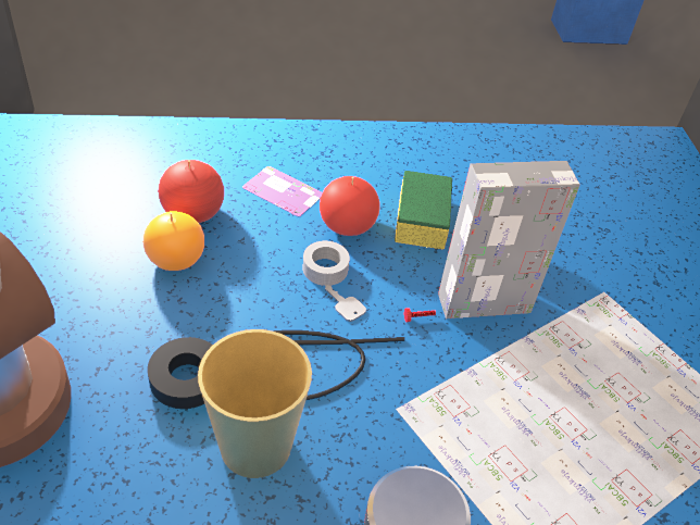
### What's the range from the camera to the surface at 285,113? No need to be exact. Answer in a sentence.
It's about 2.23 m away.

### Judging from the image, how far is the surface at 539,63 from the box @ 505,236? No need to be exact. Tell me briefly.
roughly 1.98 m

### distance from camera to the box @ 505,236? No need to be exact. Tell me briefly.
Roughly 0.74 m from the viewpoint.

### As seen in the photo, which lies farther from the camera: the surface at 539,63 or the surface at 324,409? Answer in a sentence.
That would be the surface at 539,63.

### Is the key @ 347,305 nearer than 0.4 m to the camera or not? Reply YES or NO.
NO.

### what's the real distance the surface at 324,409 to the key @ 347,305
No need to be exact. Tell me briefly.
Somewhere around 0.13 m.

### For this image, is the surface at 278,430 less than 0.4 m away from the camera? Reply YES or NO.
NO.

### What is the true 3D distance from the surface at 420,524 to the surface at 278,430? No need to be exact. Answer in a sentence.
My estimate is 0.14 m.

